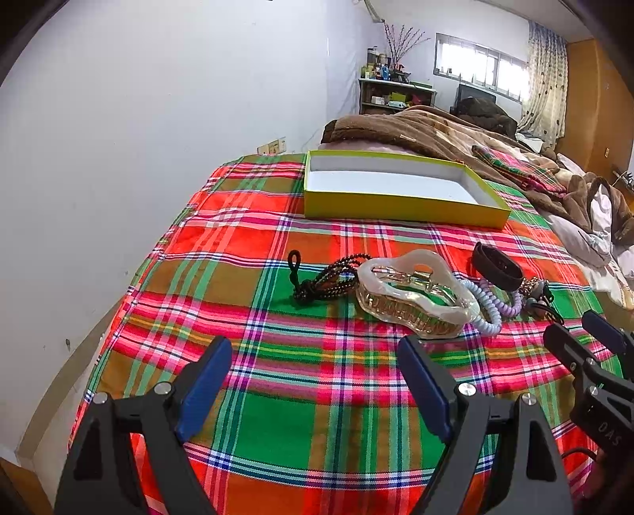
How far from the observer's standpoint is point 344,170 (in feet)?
1.189

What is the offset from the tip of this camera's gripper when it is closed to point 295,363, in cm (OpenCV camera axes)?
(-1.1, 2.4, 2.0)

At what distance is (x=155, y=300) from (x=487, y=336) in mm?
275

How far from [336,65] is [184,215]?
1.880 metres

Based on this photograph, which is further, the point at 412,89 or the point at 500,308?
the point at 412,89

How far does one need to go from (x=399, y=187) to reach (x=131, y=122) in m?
0.821

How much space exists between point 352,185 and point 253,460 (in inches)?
13.00

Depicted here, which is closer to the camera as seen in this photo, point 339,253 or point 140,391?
point 140,391

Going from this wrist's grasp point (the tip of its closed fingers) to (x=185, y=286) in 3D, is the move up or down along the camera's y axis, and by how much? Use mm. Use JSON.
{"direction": "up", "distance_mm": 23}

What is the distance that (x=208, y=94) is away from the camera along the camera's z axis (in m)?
0.713

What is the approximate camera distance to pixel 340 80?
148.8cm

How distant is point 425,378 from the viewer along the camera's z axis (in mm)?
80

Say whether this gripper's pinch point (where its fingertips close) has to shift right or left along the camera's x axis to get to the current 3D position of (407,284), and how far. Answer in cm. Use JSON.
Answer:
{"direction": "right", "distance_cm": 6.8}

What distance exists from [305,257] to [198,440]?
0.556 ft

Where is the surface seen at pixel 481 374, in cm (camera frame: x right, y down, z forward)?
(12.0, 7.2, 13.3)

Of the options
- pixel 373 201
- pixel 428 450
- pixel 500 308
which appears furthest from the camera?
pixel 373 201

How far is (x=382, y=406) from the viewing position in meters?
0.128

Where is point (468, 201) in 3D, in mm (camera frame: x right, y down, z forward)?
(233, -108, 303)

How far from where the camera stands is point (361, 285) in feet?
0.579

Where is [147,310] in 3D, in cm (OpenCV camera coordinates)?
(-14.4, 3.2, 17.5)

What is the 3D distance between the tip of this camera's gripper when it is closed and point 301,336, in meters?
0.037

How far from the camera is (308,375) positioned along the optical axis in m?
0.144

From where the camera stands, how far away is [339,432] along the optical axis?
0.118 metres

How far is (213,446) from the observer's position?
0.350ft

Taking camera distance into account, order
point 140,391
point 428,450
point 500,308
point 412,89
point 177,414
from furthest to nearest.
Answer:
point 412,89
point 500,308
point 140,391
point 428,450
point 177,414

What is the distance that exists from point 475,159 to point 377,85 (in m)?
1.934
